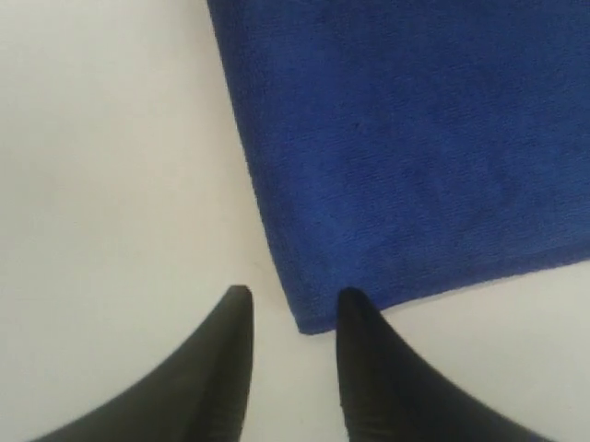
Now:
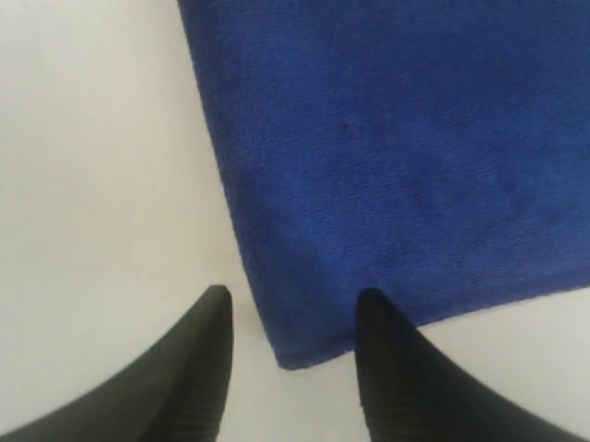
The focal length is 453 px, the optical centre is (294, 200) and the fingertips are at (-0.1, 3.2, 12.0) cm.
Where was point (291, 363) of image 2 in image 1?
[310, 329]
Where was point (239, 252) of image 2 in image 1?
[265, 234]
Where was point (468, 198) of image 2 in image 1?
[464, 186]
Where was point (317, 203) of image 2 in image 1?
[332, 191]
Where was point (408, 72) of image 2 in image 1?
[410, 77]
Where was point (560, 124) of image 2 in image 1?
[544, 121]
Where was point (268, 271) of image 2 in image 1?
[291, 250]
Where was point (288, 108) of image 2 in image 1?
[306, 110]
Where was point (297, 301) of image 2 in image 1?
[316, 275]
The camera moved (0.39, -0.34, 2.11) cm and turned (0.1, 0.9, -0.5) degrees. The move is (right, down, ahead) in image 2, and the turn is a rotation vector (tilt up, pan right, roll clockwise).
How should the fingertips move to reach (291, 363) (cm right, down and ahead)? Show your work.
Same point in image 1: (310, 329)
Lens distortion: small
Corrected for the turn = (310, 329) rotated by (-0.1, -0.9, 0.5) degrees = (302, 330)
Shift in y = 330 - 363 = -33 px
Pixels from centre = 330 - 200 = 130 px
Depth = (focal length * move down - pixels from centre * move ahead) / shift = (453 * (-0.34) - 130 * 2.11) / (-33) = (-154.02 - 274.3) / (-33) = -428.32 / (-33) = 13.0 cm
Right of the camera = (x - centre x) * depth / focal length = (291 - 294) * 13.0 / 453 = -0.1 cm
Down from the camera = (y - centre y) * depth / focal length = (363 - 200) * 13.0 / 453 = 4.7 cm
Offset = (right, down, depth) - fingertips = (-0.1, 4.7, 13.0) - (-0.1, 3.2, 12.0) = (0.0, 1.5, 1.0) cm
Between the fingers? maybe
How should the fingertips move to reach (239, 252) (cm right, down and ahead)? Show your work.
Same point in image 1: (265, 234)
Lens distortion: small
Corrected for the turn = (265, 234) rotated by (-0.1, -0.9, 0.5) degrees = (258, 235)
Shift in x = 258 - 239 = 19 px
Pixels from centre = 258 - 294 = -36 px
Depth = (focal length * move right - pixels from centre * move ahead) / shift = (453 * 0.39 - (-36) * 2.11) / 19 = (176.67 - (-75.96)) / 19 = 252.63 / 19 = 13.3 cm
Right of the camera = (x - centre x) * depth / focal length = (239 - 294) * 13.3 / 453 = -1.6 cm
Down from the camera = (y - centre y) * depth / focal length = (252 - 200) * 13.3 / 453 = 1.5 cm
Offset = (right, down, depth) - fingertips = (-1.6, 1.5, 13.3) - (-0.1, 3.2, 12.0) = (-1.5, -1.7, 1.3) cm
Between the fingers? no
